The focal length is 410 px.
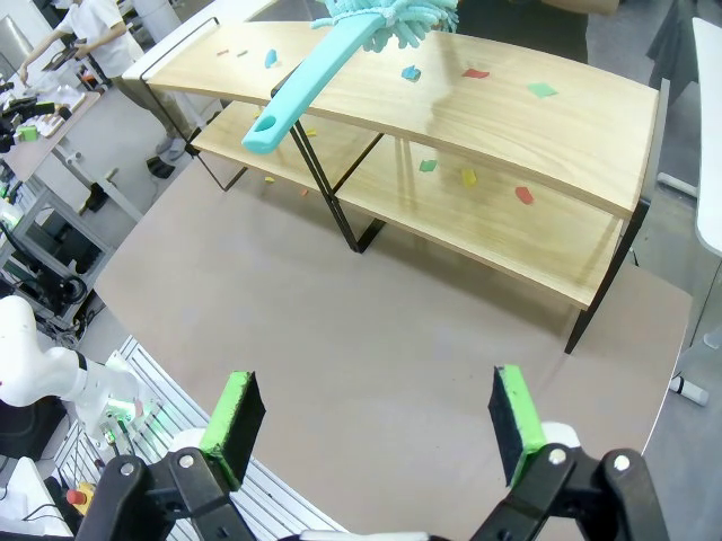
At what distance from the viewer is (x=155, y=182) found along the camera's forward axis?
2481 mm

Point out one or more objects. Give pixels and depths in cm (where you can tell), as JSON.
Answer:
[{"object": "duster handle", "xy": [306, 95]}, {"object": "shelves", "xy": [485, 113], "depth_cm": 36.7}]

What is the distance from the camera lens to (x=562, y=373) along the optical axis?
0.547 metres

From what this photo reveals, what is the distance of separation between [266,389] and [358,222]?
353 mm

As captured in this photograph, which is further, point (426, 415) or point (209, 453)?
point (426, 415)

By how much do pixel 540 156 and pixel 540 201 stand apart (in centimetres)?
19.8

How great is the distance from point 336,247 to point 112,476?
691mm

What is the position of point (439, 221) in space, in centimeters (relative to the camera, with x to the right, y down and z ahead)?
(10.3, -7.8, 53.8)

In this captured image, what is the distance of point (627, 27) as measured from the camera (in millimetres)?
2113

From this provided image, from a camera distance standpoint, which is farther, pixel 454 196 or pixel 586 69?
pixel 454 196

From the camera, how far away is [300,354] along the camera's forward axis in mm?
678

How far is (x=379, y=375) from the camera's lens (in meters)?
0.624

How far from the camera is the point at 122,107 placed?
11.031 ft

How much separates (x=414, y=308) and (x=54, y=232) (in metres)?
2.705

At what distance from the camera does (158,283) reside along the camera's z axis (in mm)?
849

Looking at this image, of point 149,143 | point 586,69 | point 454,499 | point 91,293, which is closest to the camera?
point 586,69

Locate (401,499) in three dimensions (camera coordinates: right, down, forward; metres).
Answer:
(0.055, 0.315, 0.525)

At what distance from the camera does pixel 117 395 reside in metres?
0.816
